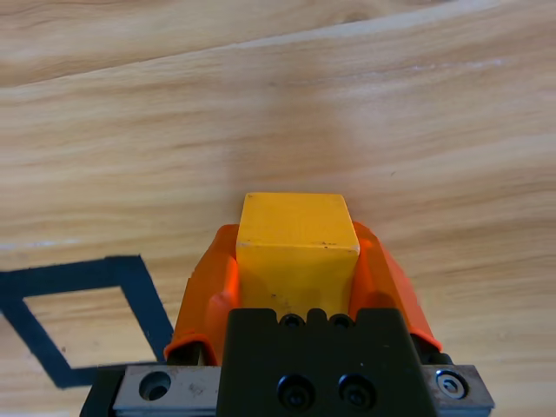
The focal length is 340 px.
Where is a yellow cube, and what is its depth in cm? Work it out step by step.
Position in the image: (296, 244)
Opposite edges: (236, 256), (359, 256)
Apparent size = 359 - 236 = 123 px
Actual size ≈ 4.1 cm
Distance from the camera = focal length * actual size / apparent size = 340 * 4.1 / 123 = 11.3 cm
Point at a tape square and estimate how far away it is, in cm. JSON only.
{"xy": [78, 318], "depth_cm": 20.2}
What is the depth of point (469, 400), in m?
0.07
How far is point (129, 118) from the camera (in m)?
0.14
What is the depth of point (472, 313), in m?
0.19
